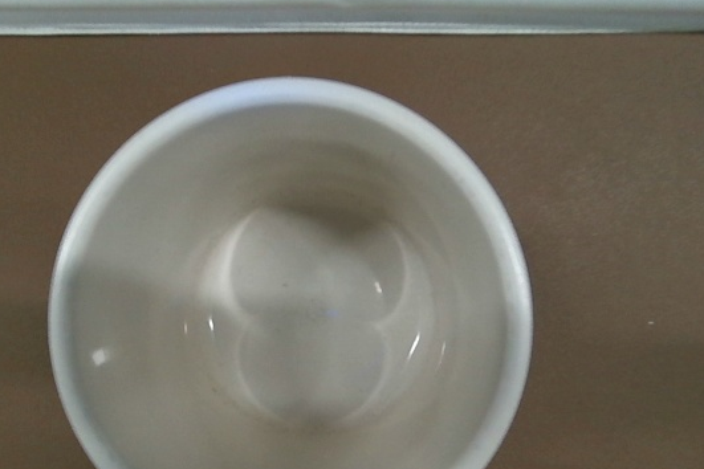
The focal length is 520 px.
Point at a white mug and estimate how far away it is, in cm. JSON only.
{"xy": [292, 301], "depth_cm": 18.6}
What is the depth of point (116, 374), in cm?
11.8
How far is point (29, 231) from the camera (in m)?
0.211
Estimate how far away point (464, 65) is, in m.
0.191
